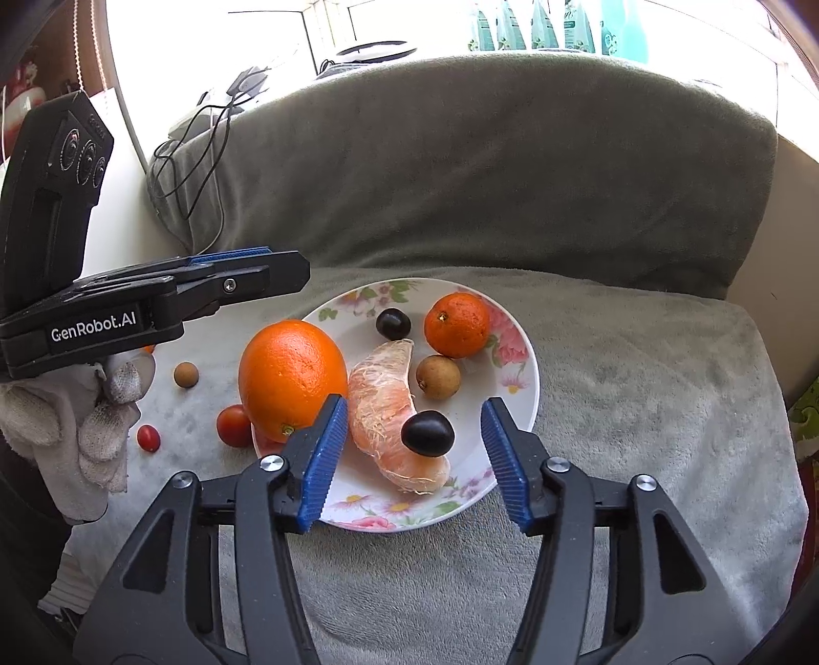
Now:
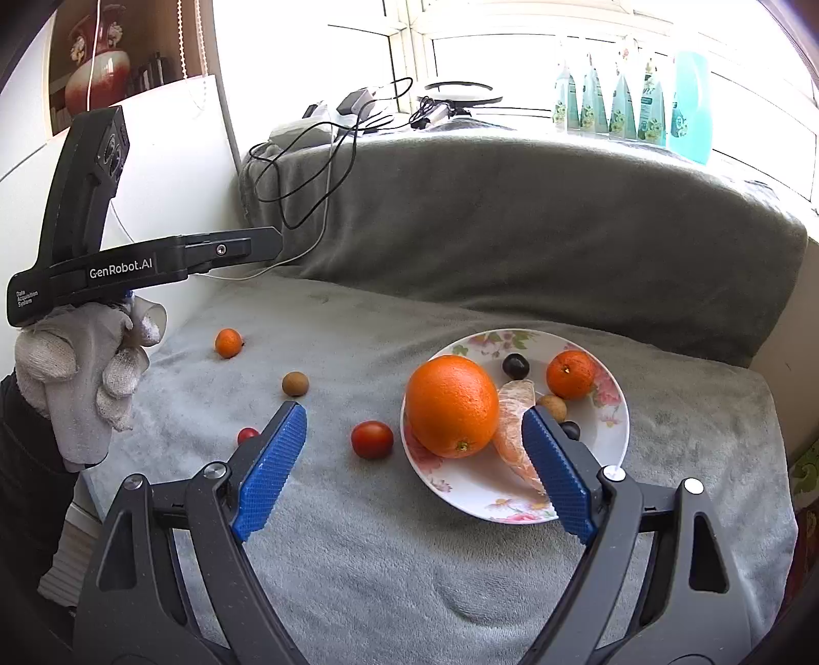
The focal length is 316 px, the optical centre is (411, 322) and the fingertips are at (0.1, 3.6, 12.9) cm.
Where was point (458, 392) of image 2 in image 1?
[276, 363]
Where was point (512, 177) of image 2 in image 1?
[374, 109]
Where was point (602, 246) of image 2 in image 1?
[498, 166]
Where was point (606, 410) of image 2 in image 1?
[509, 370]
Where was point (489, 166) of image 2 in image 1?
[347, 104]
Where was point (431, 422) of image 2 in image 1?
[251, 402]
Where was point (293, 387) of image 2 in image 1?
[184, 378]
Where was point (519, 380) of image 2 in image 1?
[395, 341]
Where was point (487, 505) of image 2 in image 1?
[333, 504]
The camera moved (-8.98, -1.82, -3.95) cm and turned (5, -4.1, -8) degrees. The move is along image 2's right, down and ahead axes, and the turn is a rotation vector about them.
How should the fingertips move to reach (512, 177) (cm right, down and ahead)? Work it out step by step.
Same point in image 1: (374, 109)
Lens distortion: too large to triangulate
Depth by eye ~ 27.8 cm
Right of the camera ~ 10.0 cm
Down from the camera ~ -14.4 cm
From the fingertips = (right, down, depth) - fingertips = (10.0, -14.4, 27.8) - (0.1, 3.6, 12.9) = (9.9, -18.0, 14.9) cm
Between the fingers? no
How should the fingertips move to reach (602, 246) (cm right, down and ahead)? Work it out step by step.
Same point in image 1: (498, 166)
Lens distortion: too large to triangulate
Depth by eye ~ 26.9 cm
Right of the camera ~ 19.2 cm
Down from the camera ~ -7.7 cm
From the fingertips = (right, down, depth) - fingertips = (19.2, -7.7, 26.9) - (0.1, 3.6, 12.9) = (19.1, -11.3, 14.0) cm
Between the fingers? no
